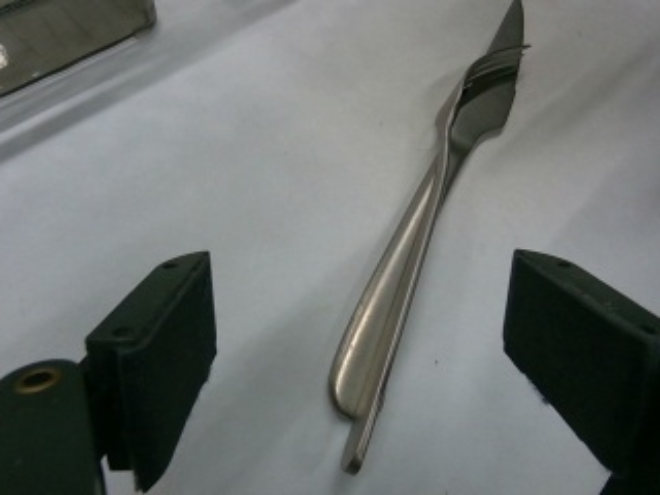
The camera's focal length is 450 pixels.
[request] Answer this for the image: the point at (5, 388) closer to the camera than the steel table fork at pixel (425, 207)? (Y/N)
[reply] Y
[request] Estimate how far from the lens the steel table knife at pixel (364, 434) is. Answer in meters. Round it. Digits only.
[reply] 0.14
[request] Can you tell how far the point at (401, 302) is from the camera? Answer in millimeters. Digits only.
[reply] 157
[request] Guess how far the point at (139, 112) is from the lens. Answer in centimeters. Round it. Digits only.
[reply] 17
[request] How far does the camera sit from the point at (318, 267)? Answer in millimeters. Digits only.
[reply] 158
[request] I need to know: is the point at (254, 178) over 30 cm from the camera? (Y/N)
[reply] N
